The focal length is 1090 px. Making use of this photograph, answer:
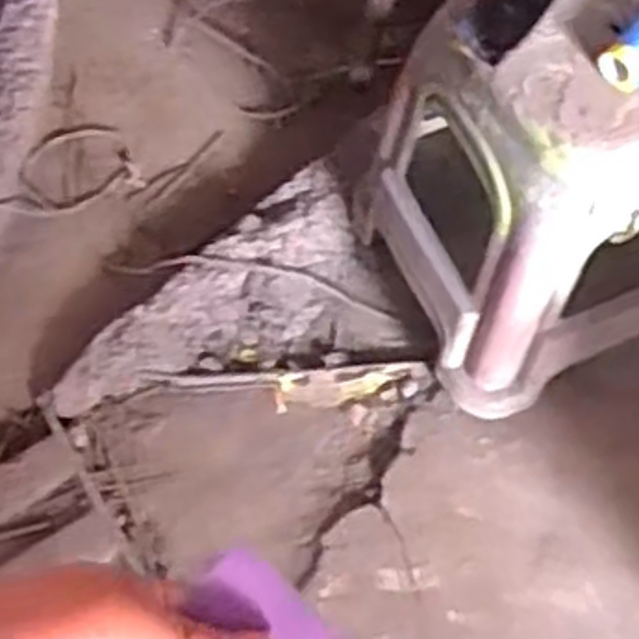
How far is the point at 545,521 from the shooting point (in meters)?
1.39

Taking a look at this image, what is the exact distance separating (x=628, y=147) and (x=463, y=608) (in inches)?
23.27

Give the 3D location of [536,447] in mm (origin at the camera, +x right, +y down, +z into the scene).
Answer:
(276, 160, 1429)

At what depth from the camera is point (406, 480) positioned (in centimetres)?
141.7

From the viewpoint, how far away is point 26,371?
59.04 inches

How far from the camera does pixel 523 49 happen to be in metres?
1.08

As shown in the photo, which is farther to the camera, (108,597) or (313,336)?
(313,336)

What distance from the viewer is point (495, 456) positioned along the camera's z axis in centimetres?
142.5

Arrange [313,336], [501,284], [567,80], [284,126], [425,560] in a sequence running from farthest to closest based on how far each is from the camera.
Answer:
1. [284,126]
2. [313,336]
3. [425,560]
4. [501,284]
5. [567,80]

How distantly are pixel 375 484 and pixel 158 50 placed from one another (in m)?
0.83

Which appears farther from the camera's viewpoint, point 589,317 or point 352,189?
point 352,189

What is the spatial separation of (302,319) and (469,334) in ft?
0.89

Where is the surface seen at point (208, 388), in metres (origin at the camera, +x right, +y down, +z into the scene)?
(-0.151, 0.091, 1.489)

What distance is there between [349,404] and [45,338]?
43.2cm

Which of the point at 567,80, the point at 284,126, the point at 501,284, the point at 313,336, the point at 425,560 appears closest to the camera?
the point at 567,80

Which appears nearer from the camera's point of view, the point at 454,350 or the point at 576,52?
the point at 576,52

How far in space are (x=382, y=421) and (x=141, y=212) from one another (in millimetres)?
488

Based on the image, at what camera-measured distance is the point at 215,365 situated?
1.50 meters

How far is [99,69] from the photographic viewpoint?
178.5 centimetres

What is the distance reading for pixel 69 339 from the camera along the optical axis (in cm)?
152.6

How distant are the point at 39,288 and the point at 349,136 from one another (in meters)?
0.50

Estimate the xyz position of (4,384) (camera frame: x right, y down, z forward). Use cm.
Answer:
(-43.1, 8.7, 149.6)

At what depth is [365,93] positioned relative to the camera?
1716 mm
